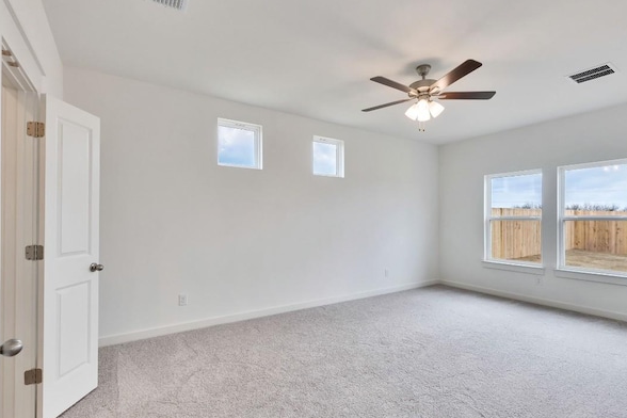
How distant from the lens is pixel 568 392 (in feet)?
7.80

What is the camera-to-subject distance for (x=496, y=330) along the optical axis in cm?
368

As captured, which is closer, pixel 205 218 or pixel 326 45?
pixel 326 45

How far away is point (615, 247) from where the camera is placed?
414 centimetres

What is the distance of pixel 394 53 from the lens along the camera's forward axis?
9.10ft

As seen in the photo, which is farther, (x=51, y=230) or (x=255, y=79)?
(x=255, y=79)

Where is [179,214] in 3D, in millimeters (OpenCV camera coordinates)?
(-1489, 66, 3651)

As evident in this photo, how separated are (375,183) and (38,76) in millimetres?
4297

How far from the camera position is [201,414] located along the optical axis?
2143 mm

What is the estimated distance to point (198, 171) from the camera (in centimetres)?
378

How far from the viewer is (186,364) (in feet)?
9.32

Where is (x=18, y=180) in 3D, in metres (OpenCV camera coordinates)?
(-1.77, -0.17, 1.99)

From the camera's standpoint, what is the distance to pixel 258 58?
2909 mm

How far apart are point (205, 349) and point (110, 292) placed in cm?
111

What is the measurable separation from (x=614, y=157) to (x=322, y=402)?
462 cm

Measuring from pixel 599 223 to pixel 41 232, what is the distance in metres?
5.93

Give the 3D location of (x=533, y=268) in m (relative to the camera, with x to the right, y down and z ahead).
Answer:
(3.29, 0.88, 4.80)

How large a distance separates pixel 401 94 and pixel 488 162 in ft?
8.73

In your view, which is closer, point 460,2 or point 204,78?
point 460,2

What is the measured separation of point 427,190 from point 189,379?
498 cm

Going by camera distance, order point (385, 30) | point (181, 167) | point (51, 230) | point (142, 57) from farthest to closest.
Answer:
point (181, 167), point (142, 57), point (385, 30), point (51, 230)

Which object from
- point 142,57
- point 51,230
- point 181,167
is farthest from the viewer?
point 181,167

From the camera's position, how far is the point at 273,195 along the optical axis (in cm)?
431
